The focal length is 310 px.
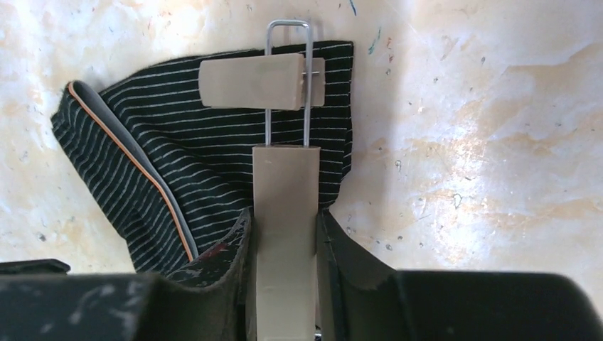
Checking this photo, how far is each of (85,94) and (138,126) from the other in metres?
0.038

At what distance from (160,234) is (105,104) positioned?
7.8cm

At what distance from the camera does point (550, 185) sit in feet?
0.407

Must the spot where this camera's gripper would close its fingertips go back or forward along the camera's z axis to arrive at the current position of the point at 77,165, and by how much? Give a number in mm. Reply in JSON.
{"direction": "forward", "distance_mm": 33}

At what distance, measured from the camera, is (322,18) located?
0.429 ft

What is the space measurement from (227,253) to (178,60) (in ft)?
0.362

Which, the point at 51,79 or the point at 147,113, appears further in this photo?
the point at 51,79

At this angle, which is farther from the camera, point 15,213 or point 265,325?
point 15,213

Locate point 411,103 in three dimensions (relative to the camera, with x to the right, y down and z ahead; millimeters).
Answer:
(47, -30, 131)

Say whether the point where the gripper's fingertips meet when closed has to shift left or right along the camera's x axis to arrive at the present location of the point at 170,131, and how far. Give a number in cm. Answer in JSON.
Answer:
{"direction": "left", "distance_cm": 6.5}

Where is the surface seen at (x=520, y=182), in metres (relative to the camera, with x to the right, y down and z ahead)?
(0.091, 0.004, 0.127)

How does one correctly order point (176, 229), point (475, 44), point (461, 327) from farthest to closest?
point (176, 229) > point (475, 44) > point (461, 327)

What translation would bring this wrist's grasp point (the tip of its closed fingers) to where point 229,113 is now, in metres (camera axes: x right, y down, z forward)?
(-0.031, -0.049, 0.000)

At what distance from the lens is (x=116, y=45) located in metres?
0.164

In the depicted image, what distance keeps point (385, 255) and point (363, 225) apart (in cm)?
1.9

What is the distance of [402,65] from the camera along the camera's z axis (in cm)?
12.7

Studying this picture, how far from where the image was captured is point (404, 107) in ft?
0.432

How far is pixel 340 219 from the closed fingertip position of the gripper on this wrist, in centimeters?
2.5

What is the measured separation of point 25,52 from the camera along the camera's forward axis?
18.4 centimetres

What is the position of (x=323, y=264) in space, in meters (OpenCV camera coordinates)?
(0.007, 0.031, 0.104)

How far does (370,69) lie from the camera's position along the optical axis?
0.131m

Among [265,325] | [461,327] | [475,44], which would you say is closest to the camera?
[461,327]

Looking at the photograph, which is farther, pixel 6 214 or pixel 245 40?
pixel 6 214

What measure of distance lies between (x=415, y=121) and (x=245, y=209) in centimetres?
8.5

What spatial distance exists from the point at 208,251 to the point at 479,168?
11.3 centimetres

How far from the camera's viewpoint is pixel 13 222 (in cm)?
23.6

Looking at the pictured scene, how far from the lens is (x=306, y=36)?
0.135 m
